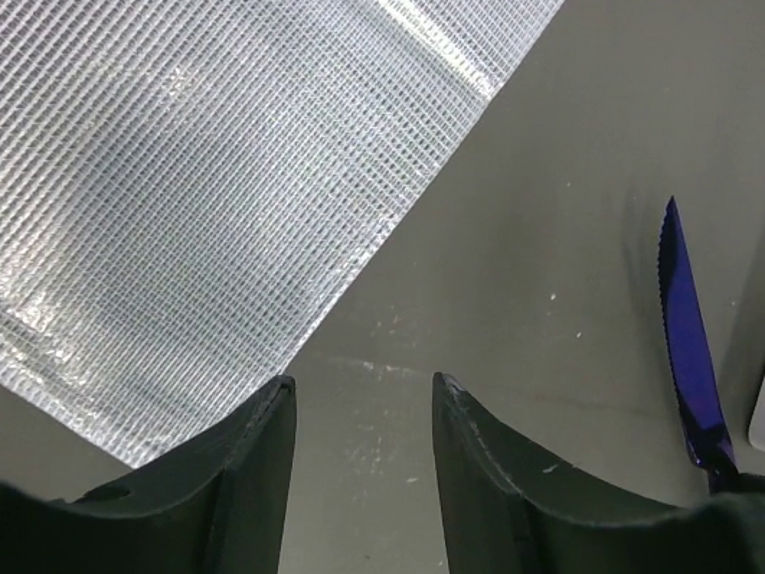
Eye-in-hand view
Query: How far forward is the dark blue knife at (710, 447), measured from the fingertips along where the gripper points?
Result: 40 mm.
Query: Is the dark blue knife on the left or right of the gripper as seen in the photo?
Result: Right.
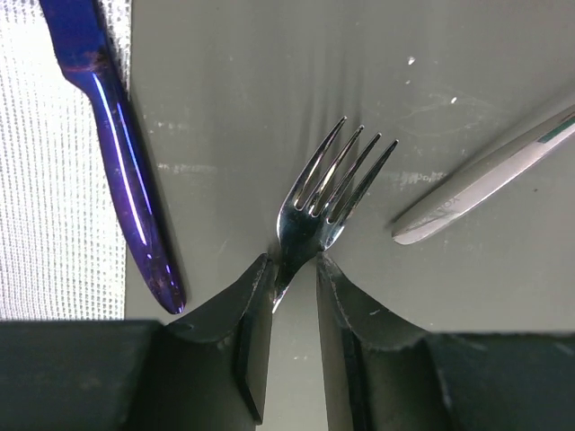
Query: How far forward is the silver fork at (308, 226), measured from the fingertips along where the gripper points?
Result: 5 mm.
